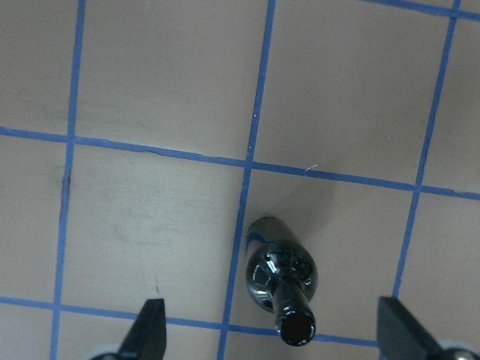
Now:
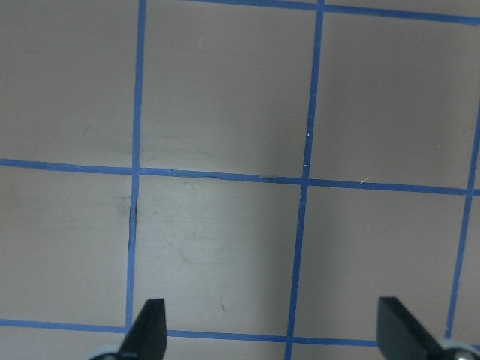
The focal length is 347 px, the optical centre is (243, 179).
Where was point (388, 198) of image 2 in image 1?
[333, 187]
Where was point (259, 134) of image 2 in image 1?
[203, 111]
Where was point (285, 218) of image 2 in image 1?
[226, 201]
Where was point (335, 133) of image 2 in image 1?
[283, 115]
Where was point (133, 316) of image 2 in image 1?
[61, 292]
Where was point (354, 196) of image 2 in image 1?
[299, 183]
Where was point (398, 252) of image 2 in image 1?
[341, 244]
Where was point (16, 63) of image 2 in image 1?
out of view
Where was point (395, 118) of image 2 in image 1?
[346, 105]
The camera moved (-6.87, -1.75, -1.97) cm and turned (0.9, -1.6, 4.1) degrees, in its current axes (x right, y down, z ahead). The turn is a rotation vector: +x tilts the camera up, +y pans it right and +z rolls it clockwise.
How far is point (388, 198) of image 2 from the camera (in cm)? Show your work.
Same point in image 1: (333, 187)
Lens distortion: small
With the camera's turn undone = (333, 187) rotated by (-0.9, 1.6, -4.1) degrees = (344, 186)
Disparity in x = 344 − 388 = -44 px
Pixels from centre = 344 − 243 = 101 px
Depth = (focal length × move right − pixels from centre × move ahead) ÷ disparity = (347 × (-6.87) − 101 × (-1.97)) ÷ (-44) = (-2383.89 − (-198.97)) ÷ (-44) = -2184.92 ÷ (-44) = 49.7 cm
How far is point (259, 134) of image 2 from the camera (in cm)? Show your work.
Same point in image 1: (203, 111)
Lens distortion: small
With the camera's turn undone = (203, 111) rotated by (-0.9, 1.6, -4.1) degrees = (208, 120)
Disparity in x = 208 − 259 = -51 px
Pixels from centre = 208 − 243 = -35 px
Depth = (focal length × move right − pixels from centre × move ahead) ÷ disparity = (347 × (-6.87) − (-35) × (-1.97)) ÷ (-51) = (-2383.89 − 68.95) ÷ (-51) = -2452.84 ÷ (-51) = 48.1 cm
